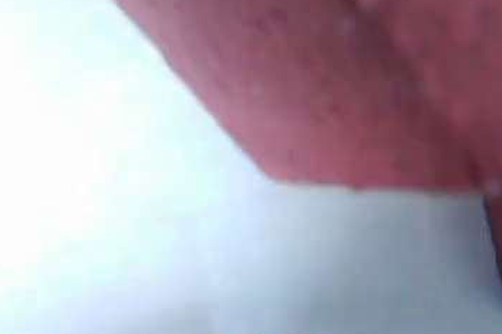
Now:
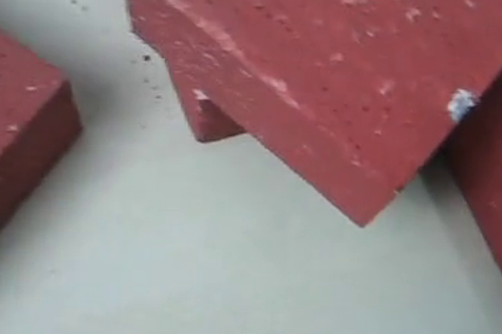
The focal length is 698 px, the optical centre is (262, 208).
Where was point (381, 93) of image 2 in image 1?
out of view
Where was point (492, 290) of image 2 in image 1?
[471, 274]
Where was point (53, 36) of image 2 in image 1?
out of view
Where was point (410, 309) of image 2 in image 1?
[323, 304]
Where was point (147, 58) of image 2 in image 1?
out of view
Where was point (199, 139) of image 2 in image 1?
out of view
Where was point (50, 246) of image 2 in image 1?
out of view
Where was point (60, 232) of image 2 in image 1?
out of view
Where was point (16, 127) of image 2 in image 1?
out of view
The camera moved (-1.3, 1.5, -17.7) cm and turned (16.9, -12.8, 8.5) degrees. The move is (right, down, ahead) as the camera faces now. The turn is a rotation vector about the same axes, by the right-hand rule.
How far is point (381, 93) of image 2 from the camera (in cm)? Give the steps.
In image 1: out of view, so can't triangulate
Depth by eye ~ 22.8 cm
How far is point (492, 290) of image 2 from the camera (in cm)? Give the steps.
In image 1: (471, 274)
Lens distortion: small
With the camera's turn undone = (471, 274) rotated by (-16.9, 12.8, -8.5) degrees = (707, 462)
Parallax in x = 707 - 492 = 215 px
Pixels from centre = 707 - 262 = 445 px
Depth = (focal length * move right - pixels from centre * move ahead) / parallax = (698 * (-1.3) - 445 * (-17.7)) / 215 = (-907.4 - (-7876.5)) / 215 = 6969.1 / 215 = 32.4 cm
